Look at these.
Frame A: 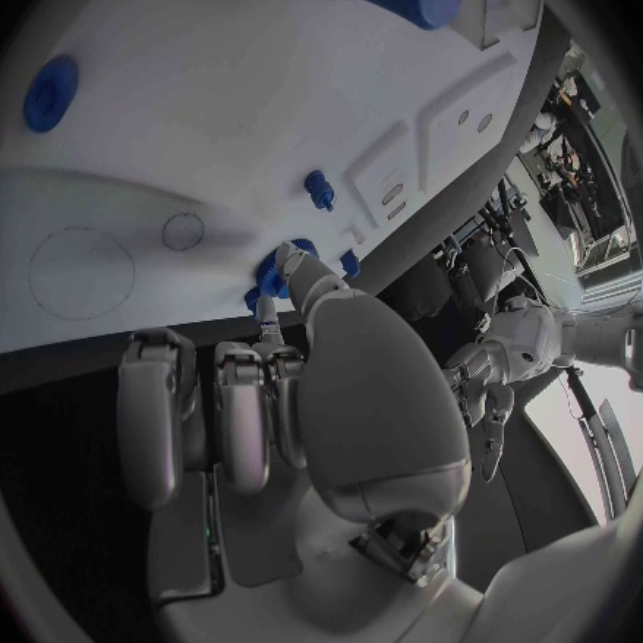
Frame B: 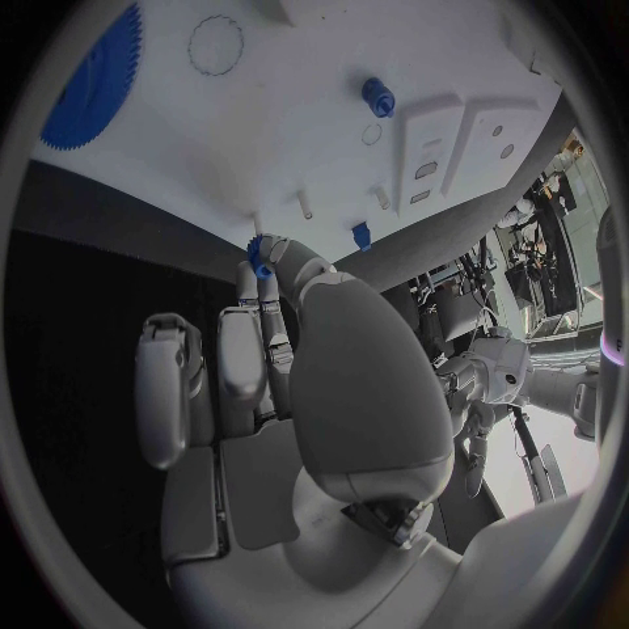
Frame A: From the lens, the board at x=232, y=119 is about 1.9 inches away.
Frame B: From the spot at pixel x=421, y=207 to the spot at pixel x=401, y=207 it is 1.5 inches.
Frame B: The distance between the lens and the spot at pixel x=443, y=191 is 6.0 inches.
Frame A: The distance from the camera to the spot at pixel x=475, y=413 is 8.4 inches.
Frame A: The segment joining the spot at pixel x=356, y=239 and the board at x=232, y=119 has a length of 5.9 inches.
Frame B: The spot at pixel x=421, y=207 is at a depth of 6.9 inches.
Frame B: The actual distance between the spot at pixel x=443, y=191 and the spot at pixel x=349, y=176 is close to 5.3 inches.
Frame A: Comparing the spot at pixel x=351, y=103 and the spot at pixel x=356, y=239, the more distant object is the spot at pixel x=356, y=239.
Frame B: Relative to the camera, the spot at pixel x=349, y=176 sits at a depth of 4.7 inches.
